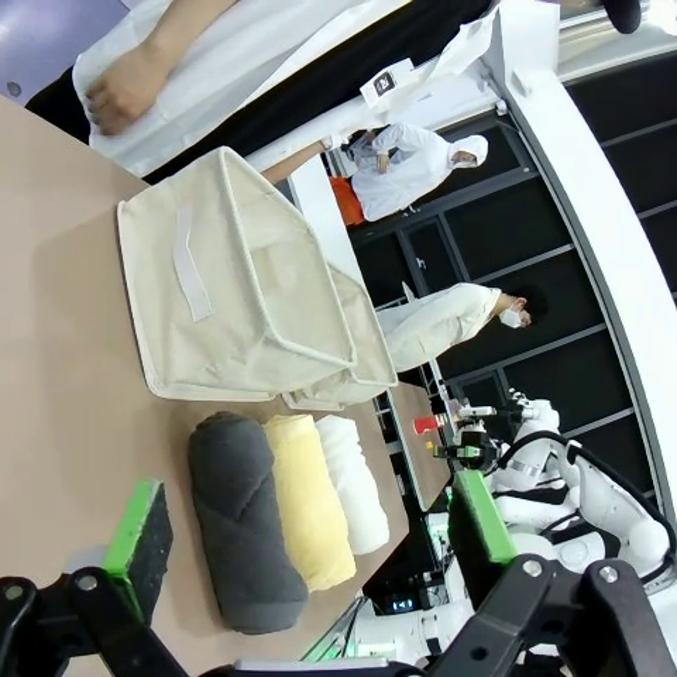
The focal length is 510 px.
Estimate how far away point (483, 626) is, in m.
0.080
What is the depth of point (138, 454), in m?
0.419
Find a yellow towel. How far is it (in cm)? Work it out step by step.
Pixel: (313, 525)
Edges: (290, 416), (327, 587)
Apparent span = sqrt((327 - 290)^2 + (587 - 416)^2) = 175 px
Actual span ≈ 20.9 cm
Distance from the camera = focal length * actual span / apparent span = 510 * 20.9 / 175 = 60.9 cm
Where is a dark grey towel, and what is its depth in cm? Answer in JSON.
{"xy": [261, 591], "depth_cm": 41.1}
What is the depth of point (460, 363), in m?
4.219
